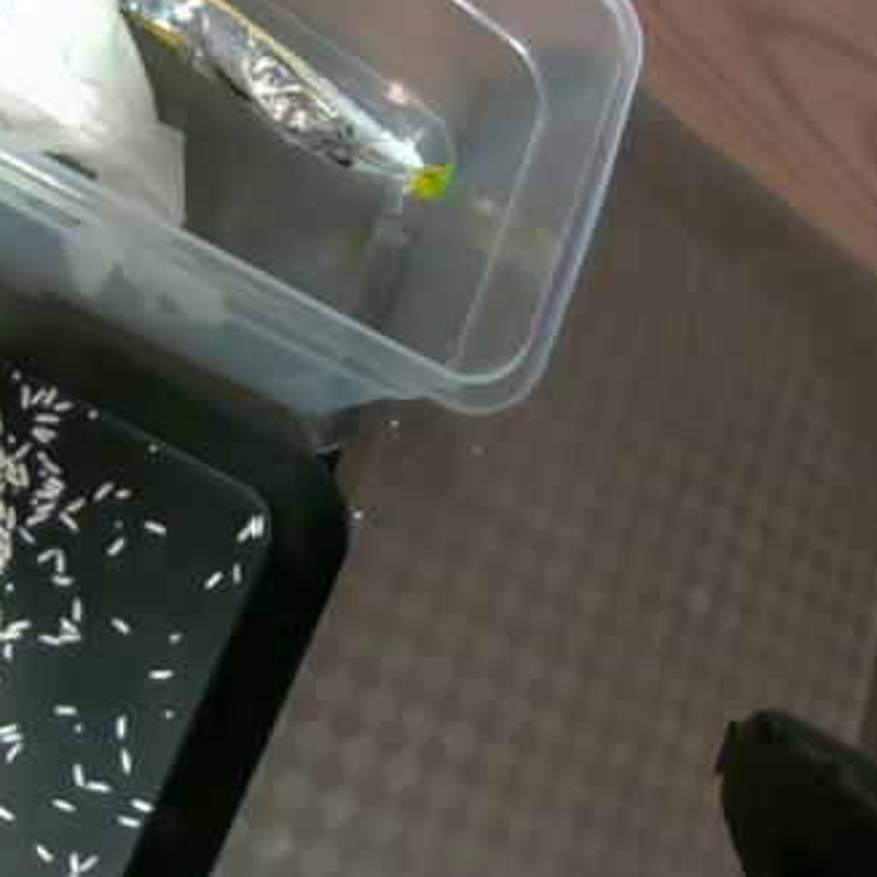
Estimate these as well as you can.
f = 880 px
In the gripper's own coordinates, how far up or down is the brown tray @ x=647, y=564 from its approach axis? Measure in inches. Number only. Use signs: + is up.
-4.9
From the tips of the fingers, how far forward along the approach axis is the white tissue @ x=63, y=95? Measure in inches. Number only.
7.8
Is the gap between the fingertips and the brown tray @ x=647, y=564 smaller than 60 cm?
yes
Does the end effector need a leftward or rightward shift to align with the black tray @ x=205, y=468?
left
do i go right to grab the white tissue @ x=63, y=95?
no
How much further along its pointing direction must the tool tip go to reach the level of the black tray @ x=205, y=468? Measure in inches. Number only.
7.2
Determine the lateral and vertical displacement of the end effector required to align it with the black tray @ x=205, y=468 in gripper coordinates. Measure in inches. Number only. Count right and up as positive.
(-1.5, -2.2)
